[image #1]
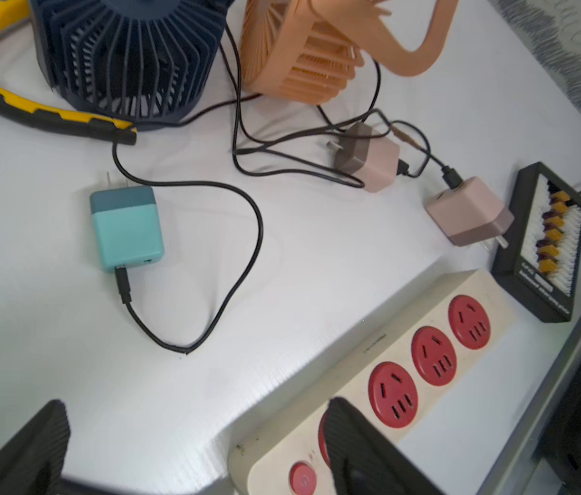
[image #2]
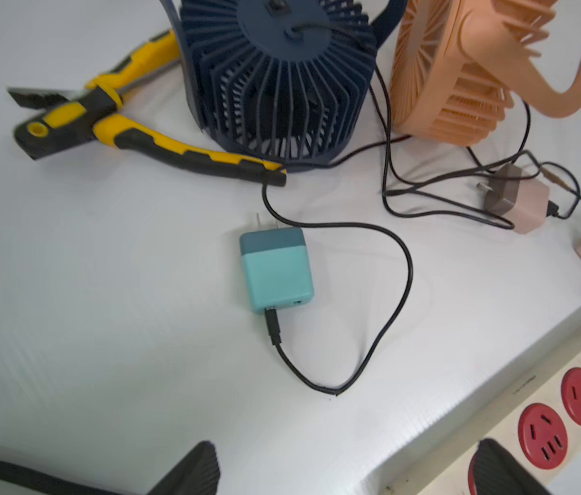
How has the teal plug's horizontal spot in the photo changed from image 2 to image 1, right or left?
Left
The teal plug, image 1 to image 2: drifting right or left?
Right
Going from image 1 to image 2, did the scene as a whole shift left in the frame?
No
